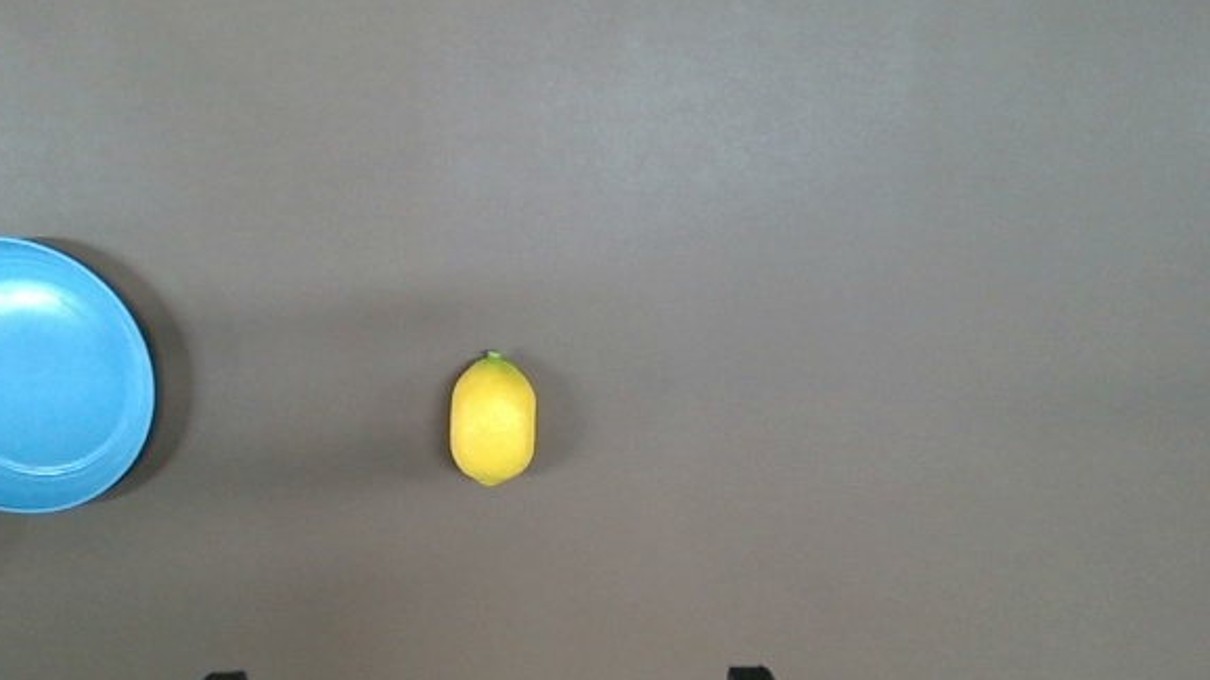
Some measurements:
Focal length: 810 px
gripper opening for the small oval yellow lemon located at (490, 394)	6 centimetres
depth at the blue plate located at (11, 371)	58 centimetres
max dimension of the small oval yellow lemon located at (490, 394)	9 centimetres
